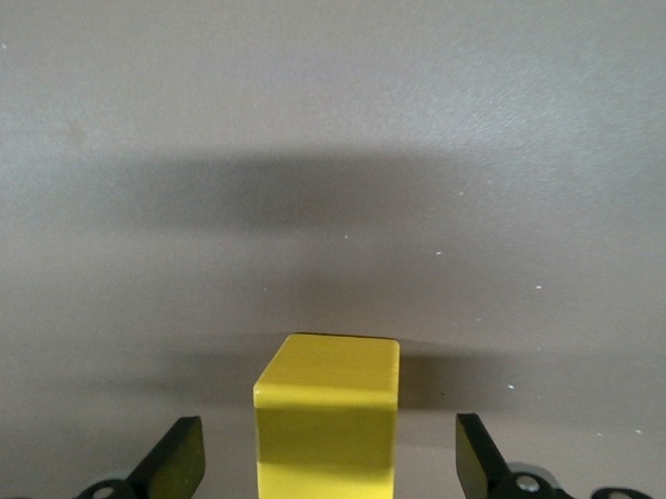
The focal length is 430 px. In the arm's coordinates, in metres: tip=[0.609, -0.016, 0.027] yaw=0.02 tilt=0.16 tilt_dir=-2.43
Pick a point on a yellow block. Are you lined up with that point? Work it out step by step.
Yellow block: pixel (327, 389)
Going straight down, the gripper lands at: (330, 424)
Error right in the image ≈ 0.000 m
Error up in the image ≈ 0.018 m
Image right, in the arm's axes = (cos(yaw), sin(yaw)) = (cos(0.02), sin(0.02)) = (1.000, 0.020)
Image up, in the arm's axes = (-sin(yaw), cos(yaw)) = (-0.020, 1.000)
Move = error right * image right + error up * image up = 0.000 * (1.000, 0.020) + 0.018 * (-0.020, 1.000) = (0.000, 0.018) m
New position = tip + move = (0.609, -0.016) + (0.000, 0.018) = (0.609, 0.002) m
Distance to move = sqrt(0.000^2 + 0.018^2) = 0.018 m
Lined up (within 0.02 m)? 0.018 < 0.02, so yes
